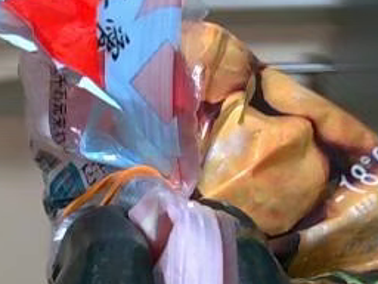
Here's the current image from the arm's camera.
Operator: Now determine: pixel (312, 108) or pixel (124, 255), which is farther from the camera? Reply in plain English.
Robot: Comparing pixel (312, 108) with pixel (124, 255), the object at greater depth is pixel (312, 108).
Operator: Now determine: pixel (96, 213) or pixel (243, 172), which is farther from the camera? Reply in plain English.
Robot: Comparing pixel (96, 213) with pixel (243, 172), the object at greater depth is pixel (243, 172).
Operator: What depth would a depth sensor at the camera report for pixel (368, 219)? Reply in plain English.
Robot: Pixel (368, 219) lies at roughly 0.112 m from the camera.
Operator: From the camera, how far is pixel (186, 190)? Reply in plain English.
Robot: The camera is separated from pixel (186, 190) by 0.103 m.
